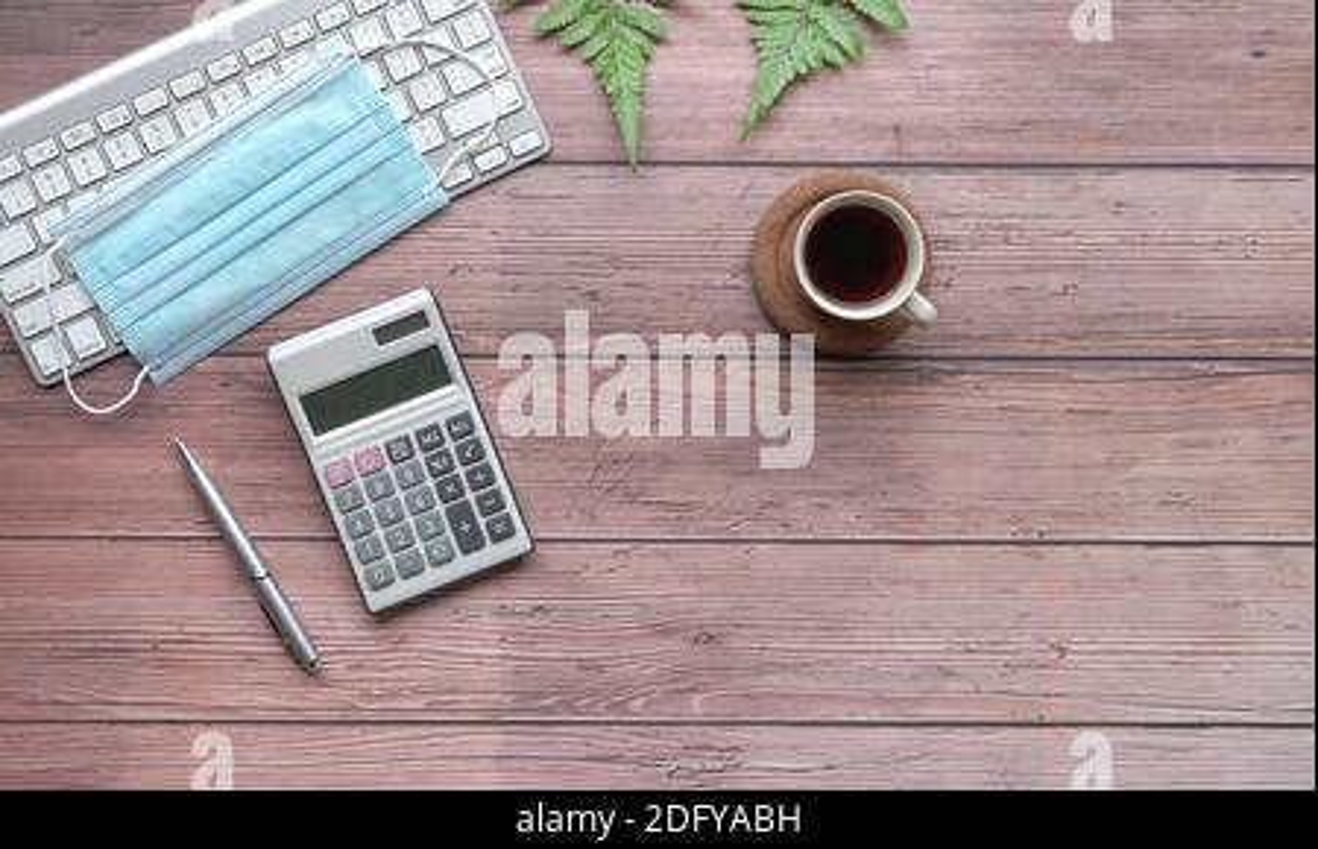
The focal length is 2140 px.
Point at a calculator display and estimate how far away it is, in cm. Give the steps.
Location: (376, 390)
Opposite edges: (308, 417), (446, 364)
Apparent size = √((446 − 308)² + (417 − 364)²) = 148 px
Actual size ≈ 7.4 cm
Distance from the camera = focal length × actual size ÷ apparent size = 2140 × 7.4 ÷ 148 = 107.0 cm
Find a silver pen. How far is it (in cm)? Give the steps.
Location: (253, 566)
Opposite edges: (177, 440), (314, 671)
Apparent size = √((314 − 177)² + (671 − 440)²) = 269 px
Actual size ≈ 13.5 cm
Distance from the camera = focal length × actual size ÷ apparent size = 2140 × 13.5 ÷ 269 = 107.4 cm
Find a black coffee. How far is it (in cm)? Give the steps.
Location: (856, 256)
Opposite edges: (806, 244), (903, 264)
Apparent size = √((903 − 806)² + (264 − 244)²) = 99 px
Actual size ≈ 4.8 cm
Distance from the camera = focal length × actual size ÷ apparent size = 2140 × 4.8 ÷ 99 = 103.8 cm
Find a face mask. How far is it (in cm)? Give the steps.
Location: (247, 218)
Opposite edges: (65, 370), (487, 130)
Apparent size = √((487 − 65)² + (370 − 130)²) = 485 px
Actual size ≈ 24.3 cm
Distance from the camera = focal length × actual size ÷ apparent size = 2140 × 24.3 ÷ 485 = 107.2 cm
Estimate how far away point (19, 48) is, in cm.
107.7
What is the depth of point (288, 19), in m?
1.07
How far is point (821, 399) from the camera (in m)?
1.09
